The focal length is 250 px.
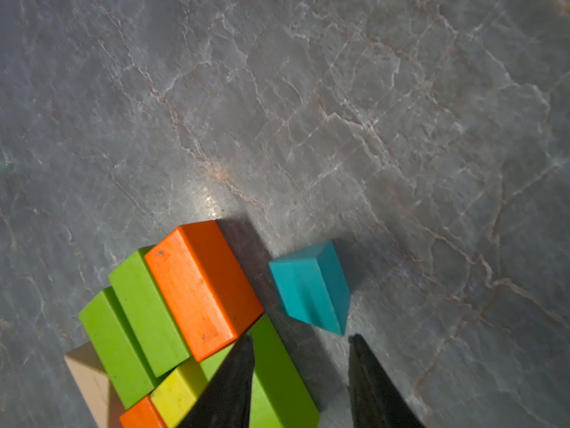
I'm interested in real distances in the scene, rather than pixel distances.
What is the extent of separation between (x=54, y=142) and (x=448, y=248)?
275 mm

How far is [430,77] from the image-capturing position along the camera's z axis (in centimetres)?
11.0

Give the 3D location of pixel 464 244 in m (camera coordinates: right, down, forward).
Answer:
(0.082, 0.013, 0.110)

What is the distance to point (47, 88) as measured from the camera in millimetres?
198

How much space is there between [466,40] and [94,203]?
0.795 ft

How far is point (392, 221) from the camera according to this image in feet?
0.394

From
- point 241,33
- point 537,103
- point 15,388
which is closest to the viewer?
point 537,103

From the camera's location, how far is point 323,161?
0.425ft

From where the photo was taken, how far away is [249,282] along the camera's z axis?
0.490ft

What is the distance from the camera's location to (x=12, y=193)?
22.1 centimetres

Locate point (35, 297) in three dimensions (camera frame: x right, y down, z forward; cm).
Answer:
(-20.7, 6.5, 21.9)

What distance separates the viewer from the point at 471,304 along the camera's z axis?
0.364 feet

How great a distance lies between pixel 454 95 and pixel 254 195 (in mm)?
108

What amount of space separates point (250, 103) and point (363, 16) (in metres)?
0.070

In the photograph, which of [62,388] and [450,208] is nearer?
[450,208]

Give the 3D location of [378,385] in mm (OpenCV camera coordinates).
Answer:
(26, 44, 68)

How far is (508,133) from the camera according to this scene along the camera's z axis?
102 millimetres

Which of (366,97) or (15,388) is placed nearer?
(366,97)

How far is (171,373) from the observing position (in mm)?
134

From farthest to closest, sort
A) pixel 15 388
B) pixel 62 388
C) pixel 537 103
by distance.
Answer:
pixel 15 388, pixel 62 388, pixel 537 103

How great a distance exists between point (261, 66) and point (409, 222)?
0.110m

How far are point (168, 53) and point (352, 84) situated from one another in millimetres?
118
